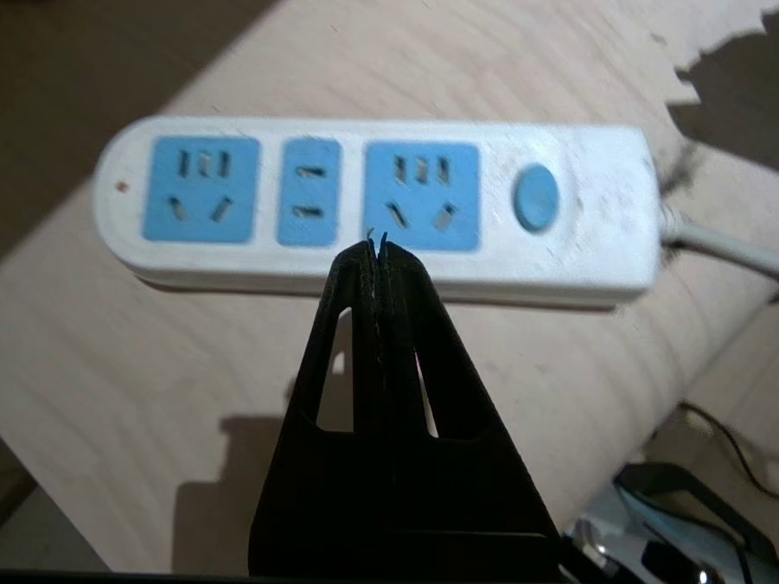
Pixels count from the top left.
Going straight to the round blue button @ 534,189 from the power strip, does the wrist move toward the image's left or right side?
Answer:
right
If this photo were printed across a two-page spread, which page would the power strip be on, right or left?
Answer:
left
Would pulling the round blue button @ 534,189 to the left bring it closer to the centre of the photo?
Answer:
yes
